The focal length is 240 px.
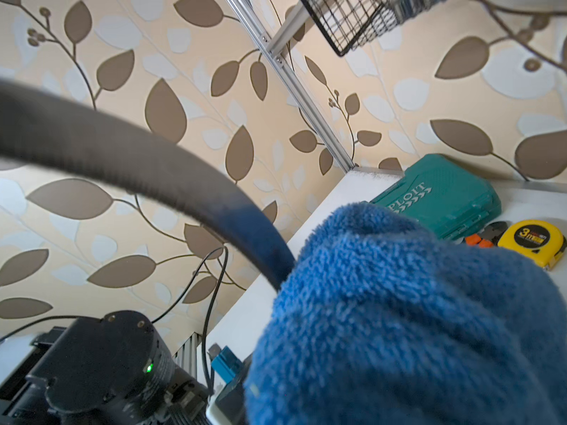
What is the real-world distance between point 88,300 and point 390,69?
0.915 m

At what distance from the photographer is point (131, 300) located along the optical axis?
0.738 meters

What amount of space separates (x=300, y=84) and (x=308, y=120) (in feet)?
0.349

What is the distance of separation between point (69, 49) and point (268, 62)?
0.468 meters

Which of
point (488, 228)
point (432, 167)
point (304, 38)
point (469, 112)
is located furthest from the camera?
point (304, 38)

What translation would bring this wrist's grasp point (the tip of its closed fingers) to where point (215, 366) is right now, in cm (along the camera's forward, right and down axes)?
(5.7, -5.0, 3.9)

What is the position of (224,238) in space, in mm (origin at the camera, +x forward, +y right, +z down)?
(79, -18, 8)

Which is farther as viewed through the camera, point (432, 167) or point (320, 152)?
point (320, 152)

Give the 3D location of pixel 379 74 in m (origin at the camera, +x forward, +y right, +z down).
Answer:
(0.456, 0.193, -0.257)

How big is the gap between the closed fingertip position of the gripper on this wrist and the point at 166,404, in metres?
0.182

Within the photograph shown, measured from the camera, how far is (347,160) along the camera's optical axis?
32.30 inches

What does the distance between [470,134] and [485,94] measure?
0.255 ft

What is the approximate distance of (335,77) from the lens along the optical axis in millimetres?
570

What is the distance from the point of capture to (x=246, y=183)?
77.2 cm

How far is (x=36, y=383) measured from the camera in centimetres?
16.6

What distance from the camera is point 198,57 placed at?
662mm

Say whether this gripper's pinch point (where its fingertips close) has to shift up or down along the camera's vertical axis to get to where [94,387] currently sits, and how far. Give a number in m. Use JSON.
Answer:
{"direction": "down", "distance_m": 0.054}

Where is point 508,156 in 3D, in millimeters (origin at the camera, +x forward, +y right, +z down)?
(364, 376, -87)

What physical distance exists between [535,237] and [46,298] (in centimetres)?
102.4

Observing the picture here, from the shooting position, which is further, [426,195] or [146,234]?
[146,234]

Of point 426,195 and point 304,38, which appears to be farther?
point 304,38

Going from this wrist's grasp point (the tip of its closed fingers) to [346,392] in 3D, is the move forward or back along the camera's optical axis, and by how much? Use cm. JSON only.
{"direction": "back", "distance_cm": 4.4}

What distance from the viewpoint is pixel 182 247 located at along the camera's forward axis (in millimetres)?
754

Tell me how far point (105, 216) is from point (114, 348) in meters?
0.614

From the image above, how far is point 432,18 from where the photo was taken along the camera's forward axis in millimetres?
315

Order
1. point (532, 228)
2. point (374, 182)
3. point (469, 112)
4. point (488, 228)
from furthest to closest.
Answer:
point (374, 182) → point (469, 112) → point (488, 228) → point (532, 228)

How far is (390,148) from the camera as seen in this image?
59.7 cm
